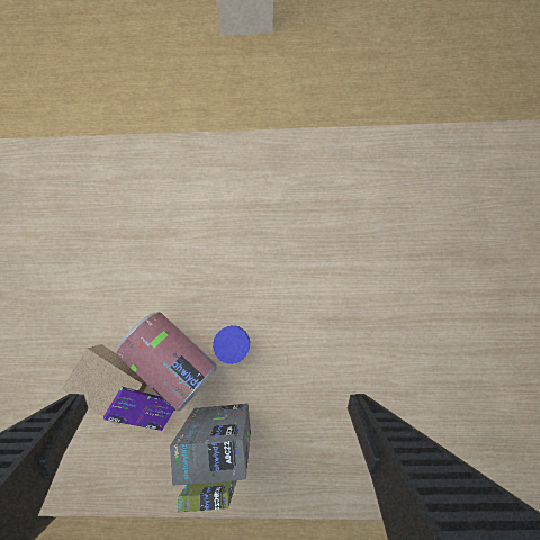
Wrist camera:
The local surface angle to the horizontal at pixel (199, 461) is 0°.
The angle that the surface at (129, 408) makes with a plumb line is 51°.
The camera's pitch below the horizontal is 84°.
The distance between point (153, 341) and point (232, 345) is 10 centimeters.
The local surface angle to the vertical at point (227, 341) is 90°.
